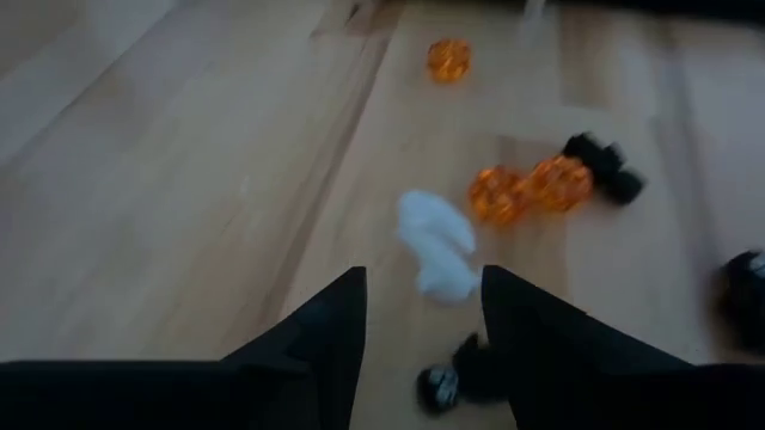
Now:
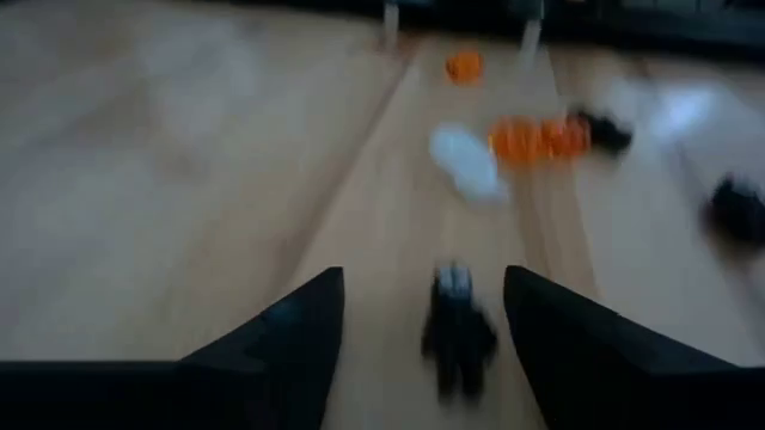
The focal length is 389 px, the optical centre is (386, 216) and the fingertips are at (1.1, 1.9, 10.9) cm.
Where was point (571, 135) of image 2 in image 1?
[567, 189]
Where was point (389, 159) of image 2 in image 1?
[352, 224]
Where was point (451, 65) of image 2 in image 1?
[433, 55]
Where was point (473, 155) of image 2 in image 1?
[449, 230]
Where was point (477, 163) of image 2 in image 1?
[451, 244]
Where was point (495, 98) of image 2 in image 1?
[484, 107]
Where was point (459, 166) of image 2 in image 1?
[430, 250]
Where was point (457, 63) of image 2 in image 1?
[440, 56]
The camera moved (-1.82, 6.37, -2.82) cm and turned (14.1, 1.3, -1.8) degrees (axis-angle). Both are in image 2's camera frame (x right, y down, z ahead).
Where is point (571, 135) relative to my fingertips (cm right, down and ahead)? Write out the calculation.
Match in image 1: (567, 189)
Lens distortion: small
With the camera's turn undone = (567, 189) rotated by (-14.1, -1.3, 1.8) degrees = (558, 291)
Disparity in y = 291 - 135 = 156 px
Pixels from centre = 291 - 216 = 75 px
Depth = (focal length · move down - pixels from centre · move ahead) / disparity = (389 · 6.37 - 75 · (-2.82)) / 156 = (2477.93 - (-211.5)) / 156 = 2689.43 / 156 = 17.2 cm
Right of the camera = (x - centre x) · depth / focal length = (571 - 386) · 17.2 / 389 = 8.2 cm
Down from the camera = (y - centre y) · depth / focal length = (135 - 216) · 17.2 / 389 = -3.6 cm
From the fingertips = (right, down, depth) - fingertips = (8.2, -3.6, 17.2) - (1.1, 1.9, 10.9) = (7.1, -5.5, 6.3) cm
Between the fingers? no
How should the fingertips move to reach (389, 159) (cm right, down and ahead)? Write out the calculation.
Match in image 1: (352, 224)
Lens distortion: small
With the camera's turn undone = (352, 224) rotated by (-14.1, -1.3, 1.8) degrees = (340, 321)
Disparity in y = 321 - 159 = 162 px
Pixels from centre = 321 - 216 = 105 px
Depth = (focal length · move down - pixels from centre · move ahead) / disparity = (389 · 6.37 - 105 · (-2.82)) / 162 = (2477.93 - (-296.1)) / 162 = 2774.03 / 162 = 17.1 cm
Right of the camera = (x - centre x) · depth / focal length = (389 - 386) · 17.1 / 389 = 0.1 cm
Down from the camera = (y - centre y) · depth / focal length = (159 - 216) · 17.1 / 389 = -2.5 cm
From the fingertips = (right, down, depth) - fingertips = (0.1, -2.5, 17.1) - (1.1, 1.9, 10.9) = (-1.0, -4.4, 6.2) cm
Between the fingers? no
